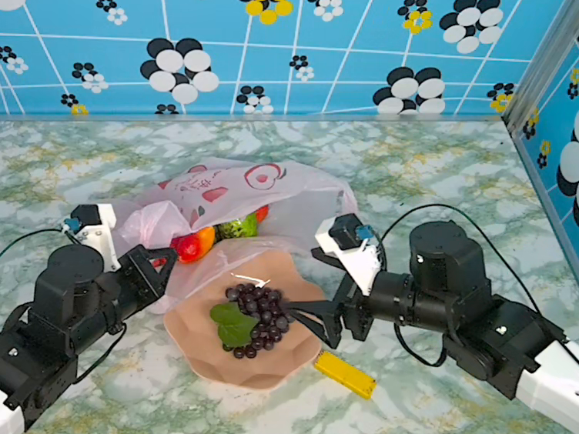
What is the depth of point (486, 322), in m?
0.572
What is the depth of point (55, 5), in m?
1.058
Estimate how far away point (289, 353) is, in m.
0.874
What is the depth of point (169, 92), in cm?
122.3
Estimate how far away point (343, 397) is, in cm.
85.7
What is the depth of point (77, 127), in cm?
121.9
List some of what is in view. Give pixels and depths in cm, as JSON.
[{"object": "yellow rectangular block", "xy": [353, 378], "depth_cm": 86.8}]
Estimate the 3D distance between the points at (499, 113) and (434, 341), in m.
0.592
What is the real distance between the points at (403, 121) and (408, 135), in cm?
5.7
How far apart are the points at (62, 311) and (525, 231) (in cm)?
87.8
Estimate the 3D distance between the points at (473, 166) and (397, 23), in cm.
32.8
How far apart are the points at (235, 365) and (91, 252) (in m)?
0.383
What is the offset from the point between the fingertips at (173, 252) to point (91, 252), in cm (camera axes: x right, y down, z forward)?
-7.6, -2.4, -16.6
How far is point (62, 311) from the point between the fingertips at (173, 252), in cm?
23.0
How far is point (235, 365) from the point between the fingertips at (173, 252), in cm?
23.4
